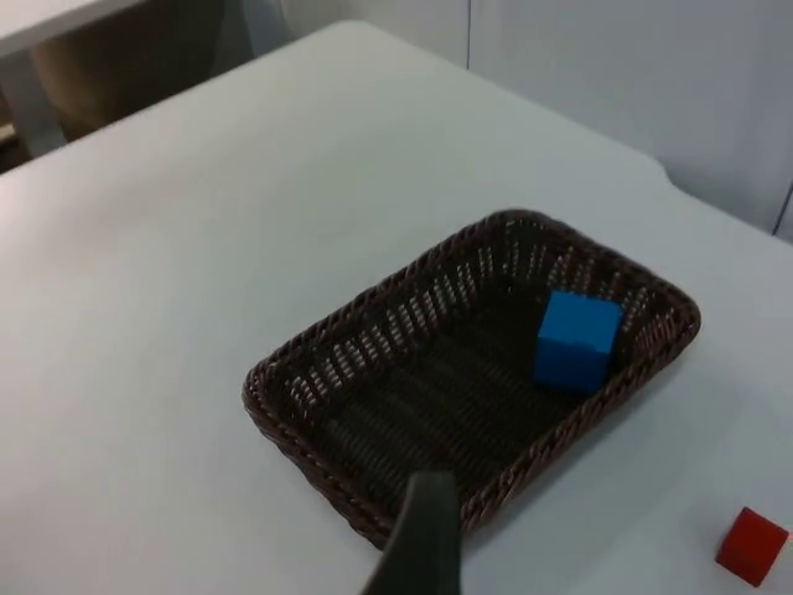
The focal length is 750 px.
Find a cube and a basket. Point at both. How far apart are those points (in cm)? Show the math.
Cube: at (578, 340), depth ≈ 54.0 cm
Basket: at (322, 360), depth ≈ 55.9 cm
Difference across the image ≈ 18.5 cm
Depth difference = 55.9 - 54.0 = 1.9 cm
Distance = √(difference across the image² + depth difference²) = √(18.5² + 1.9²) = 18.6 cm
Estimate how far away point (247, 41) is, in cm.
129.3
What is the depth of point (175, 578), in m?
0.501
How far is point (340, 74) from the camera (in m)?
0.963
